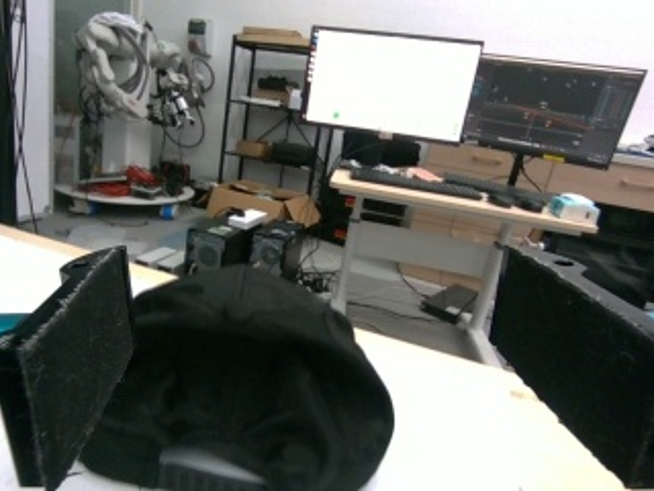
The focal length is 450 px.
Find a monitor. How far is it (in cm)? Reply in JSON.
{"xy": [387, 78], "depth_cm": 166.4}
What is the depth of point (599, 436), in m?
0.073
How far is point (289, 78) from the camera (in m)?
3.296
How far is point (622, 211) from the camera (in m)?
2.172
